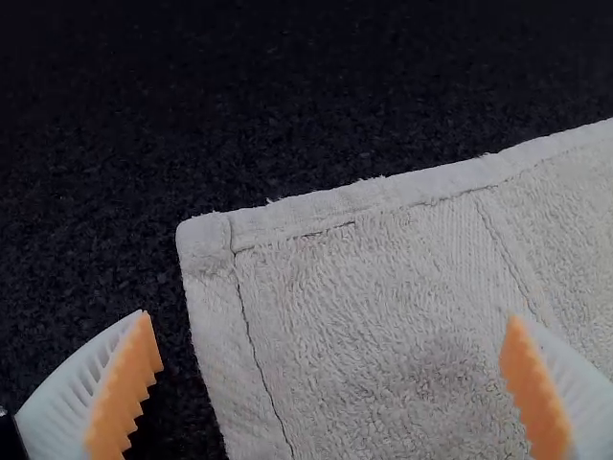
camera-to-spot at (146, 309) distance ... 11.5 cm
camera-to-spot at (157, 95) distance ... 14.5 cm
camera-to-spot at (399, 417) distance ... 11.2 cm
camera-to-spot at (468, 29) distance ... 18.5 cm
camera-to-spot at (486, 322) distance ... 12.6 cm
camera-to-spot at (155, 29) distance ... 16.0 cm
the spot at (465, 268) distance to camera ... 13.2 cm
